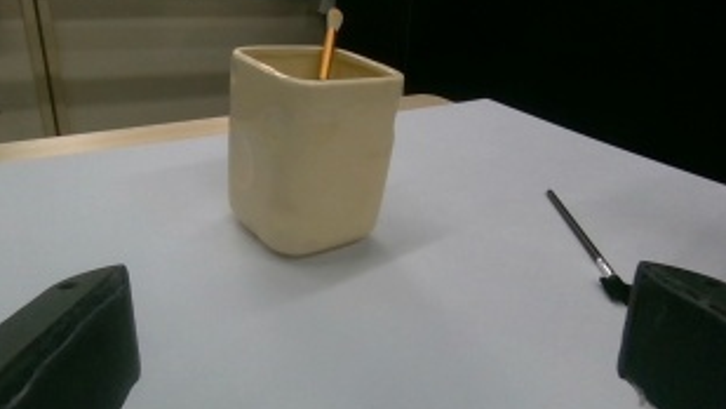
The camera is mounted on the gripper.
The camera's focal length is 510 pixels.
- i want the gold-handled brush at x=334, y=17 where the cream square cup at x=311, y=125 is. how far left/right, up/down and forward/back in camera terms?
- 13 millimeters to the left, 87 millimeters down, 67 millimeters back
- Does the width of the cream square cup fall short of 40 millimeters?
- no
